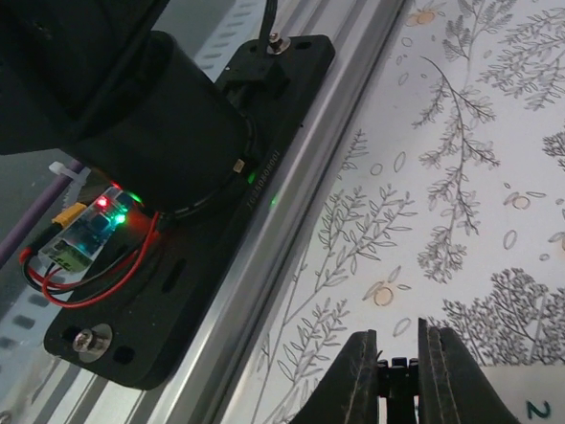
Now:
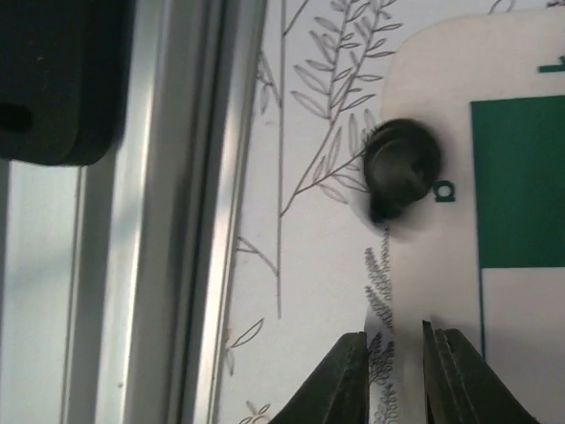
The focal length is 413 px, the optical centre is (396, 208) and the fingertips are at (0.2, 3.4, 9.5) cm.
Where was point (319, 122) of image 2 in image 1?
[287, 382]
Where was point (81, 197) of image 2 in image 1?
[134, 410]
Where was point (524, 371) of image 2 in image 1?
out of view
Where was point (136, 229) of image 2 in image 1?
out of view
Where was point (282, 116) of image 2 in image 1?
[267, 375]
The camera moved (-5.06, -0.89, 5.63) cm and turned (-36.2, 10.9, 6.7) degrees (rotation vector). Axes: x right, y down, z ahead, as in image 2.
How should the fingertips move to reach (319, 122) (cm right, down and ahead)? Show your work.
In image 1: (287, 382)
Lens distortion: small
With the camera's turn undone = (287, 382) rotated by (36.2, -10.9, -6.7) degrees = (212, 128)
Disparity in x = 212 - 319 = -107 px
Pixels from centre = 212 - 396 = -184 px
Depth = (focal length * move right - pixels from centre * move ahead) / disparity = (413 * (-5.06) - (-184) * 5.63) / (-107) = (-2089.78 - (-1035.92)) / (-107) = -1053.86 / (-107) = 9.8 cm
Right of the camera = (x - centre x) * depth / focal length = (319 - 396) * 9.8 / 413 = -1.8 cm
Down from the camera = (y - centre y) * depth / focal length = (122 - 208) * 9.8 / 413 = -2.0 cm
From the fingertips = (right, down, depth) - fingertips = (-1.8, -2.0, 9.8) - (0.2, 3.4, 9.5) = (-2.0, -5.4, 0.3) cm
Between the fingers? no
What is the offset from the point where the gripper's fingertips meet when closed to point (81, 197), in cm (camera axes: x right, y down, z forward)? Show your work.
In image 1: (134, 410)
Lens distortion: small, but the parallax is too slight for a reliable depth
Estimated depth ~ 10.5 cm
Right of the camera = (x - centre x) * depth / focal length = (81 - 396) * 10.5 / 413 = -8.0 cm
Down from the camera = (y - centre y) * depth / focal length = (197 - 208) * 10.5 / 413 = -0.3 cm
From the fingertips = (right, down, depth) - fingertips = (-8.0, -0.3, 10.5) - (0.2, 3.4, 9.5) = (-8.2, -3.7, 1.0) cm
Between the fingers? no
